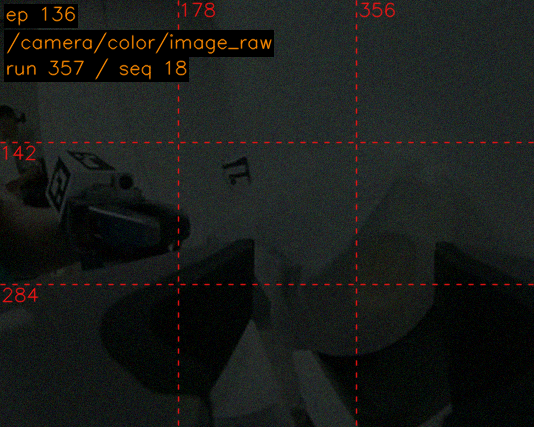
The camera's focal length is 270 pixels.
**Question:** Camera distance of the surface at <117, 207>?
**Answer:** 0.31 meters.

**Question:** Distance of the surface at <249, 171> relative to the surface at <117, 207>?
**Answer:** 0.93 meters.

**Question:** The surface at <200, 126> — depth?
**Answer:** 2.09 meters.

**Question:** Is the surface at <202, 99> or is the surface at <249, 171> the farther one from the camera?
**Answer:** The surface at <202, 99>.

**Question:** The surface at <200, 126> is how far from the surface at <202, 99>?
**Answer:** 0.21 meters.

